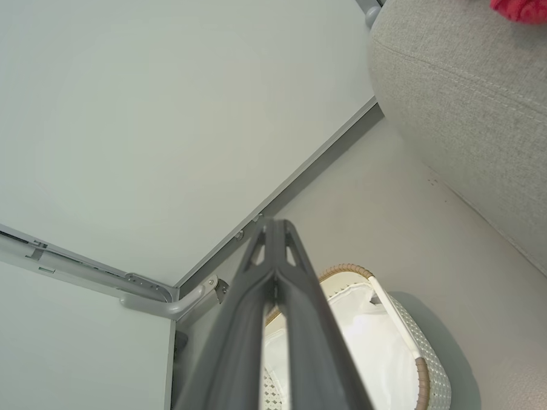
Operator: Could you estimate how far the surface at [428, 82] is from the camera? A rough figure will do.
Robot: 28 centimetres.
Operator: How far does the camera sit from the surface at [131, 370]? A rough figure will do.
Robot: 72 centimetres.
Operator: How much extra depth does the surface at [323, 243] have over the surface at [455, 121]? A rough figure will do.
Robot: 46 centimetres.
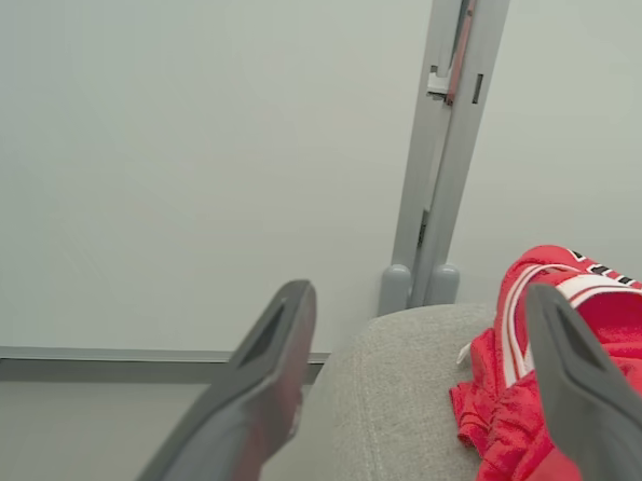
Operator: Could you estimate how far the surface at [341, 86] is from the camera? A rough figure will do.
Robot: 62 centimetres.
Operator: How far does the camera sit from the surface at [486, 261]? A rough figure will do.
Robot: 73 centimetres.
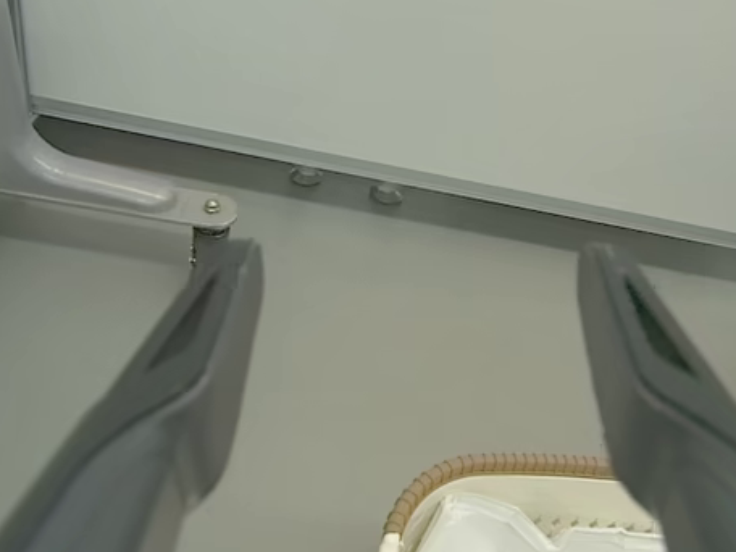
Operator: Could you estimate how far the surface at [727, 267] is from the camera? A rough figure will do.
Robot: 92 centimetres.
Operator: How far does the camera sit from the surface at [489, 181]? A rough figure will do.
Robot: 81 centimetres.
